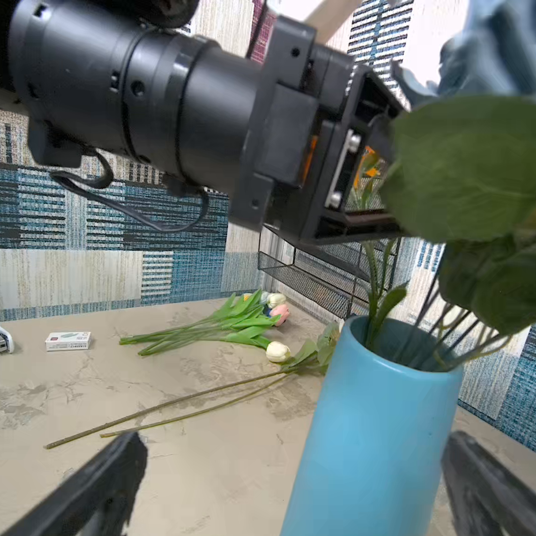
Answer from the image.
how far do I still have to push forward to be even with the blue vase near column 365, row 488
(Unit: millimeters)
43 mm or so.

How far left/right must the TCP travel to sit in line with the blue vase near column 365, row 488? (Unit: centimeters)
It's 4.1 cm to the right.

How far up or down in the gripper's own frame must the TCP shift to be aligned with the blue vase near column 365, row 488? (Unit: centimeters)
Move the gripper 8.8 cm down.

